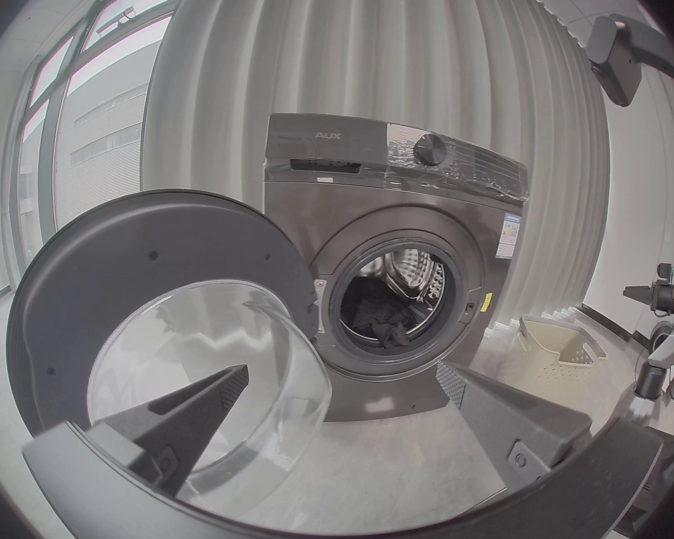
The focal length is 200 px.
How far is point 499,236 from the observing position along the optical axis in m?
0.379

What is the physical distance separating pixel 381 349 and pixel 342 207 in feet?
1.277

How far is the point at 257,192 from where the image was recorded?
0.682 meters

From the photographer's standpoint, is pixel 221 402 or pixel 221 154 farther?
pixel 221 154

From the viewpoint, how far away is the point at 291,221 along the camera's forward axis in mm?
345

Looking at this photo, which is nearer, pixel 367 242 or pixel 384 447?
pixel 367 242

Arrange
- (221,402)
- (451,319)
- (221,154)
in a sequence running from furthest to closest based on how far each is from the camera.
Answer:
1. (221,154)
2. (451,319)
3. (221,402)

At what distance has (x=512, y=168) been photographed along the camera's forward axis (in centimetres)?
32.6

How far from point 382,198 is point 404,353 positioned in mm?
386

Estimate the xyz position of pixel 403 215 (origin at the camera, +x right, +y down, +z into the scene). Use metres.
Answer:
(0.125, -0.101, 0.358)

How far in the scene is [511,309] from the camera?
41.13 inches

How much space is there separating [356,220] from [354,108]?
1.923ft

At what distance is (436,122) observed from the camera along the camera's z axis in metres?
0.656

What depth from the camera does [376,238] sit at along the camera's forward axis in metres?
0.375

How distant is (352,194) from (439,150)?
181 millimetres

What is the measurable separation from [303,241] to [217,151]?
1.946 feet

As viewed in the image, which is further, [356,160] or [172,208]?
[356,160]

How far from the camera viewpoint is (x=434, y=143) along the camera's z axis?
0.297 meters

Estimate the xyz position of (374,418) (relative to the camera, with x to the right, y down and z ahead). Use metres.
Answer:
(0.126, 0.502, 0.576)

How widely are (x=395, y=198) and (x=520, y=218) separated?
1.120 ft

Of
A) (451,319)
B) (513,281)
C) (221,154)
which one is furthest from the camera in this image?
(513,281)

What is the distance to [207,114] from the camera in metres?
0.537

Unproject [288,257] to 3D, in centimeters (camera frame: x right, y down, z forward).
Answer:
(-6.4, -1.5, 25.9)
